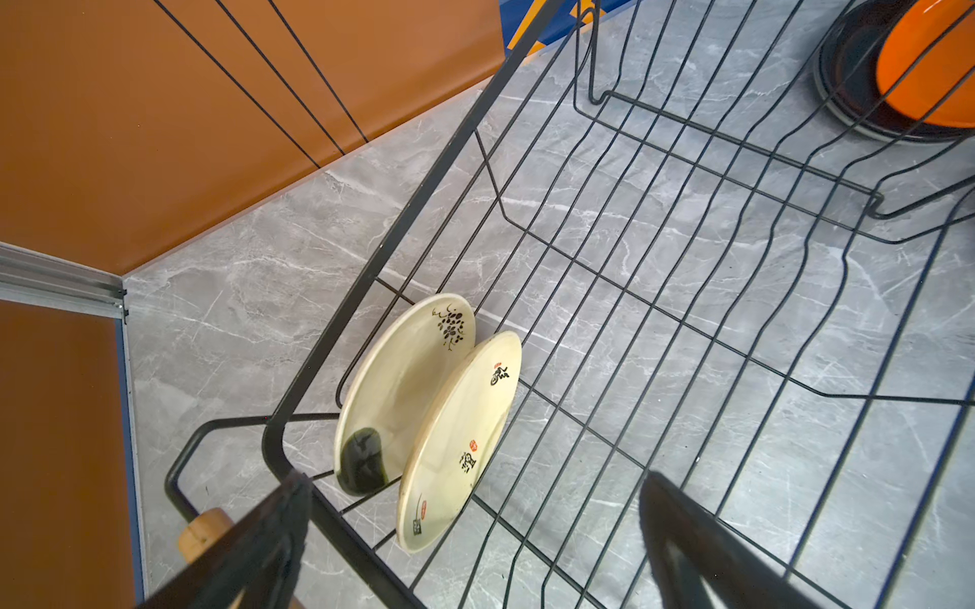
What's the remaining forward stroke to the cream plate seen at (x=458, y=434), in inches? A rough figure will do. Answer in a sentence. Along where the gripper points, the separation between its tips and the cream plate seen at (x=458, y=434) is 6 in.
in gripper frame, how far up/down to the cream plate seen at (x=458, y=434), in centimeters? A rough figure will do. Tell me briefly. Go 13 cm down.
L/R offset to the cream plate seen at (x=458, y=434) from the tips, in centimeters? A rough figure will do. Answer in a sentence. The sideways correction needed to align the end effector with the cream plate seen at (x=458, y=434) is 1 cm left.
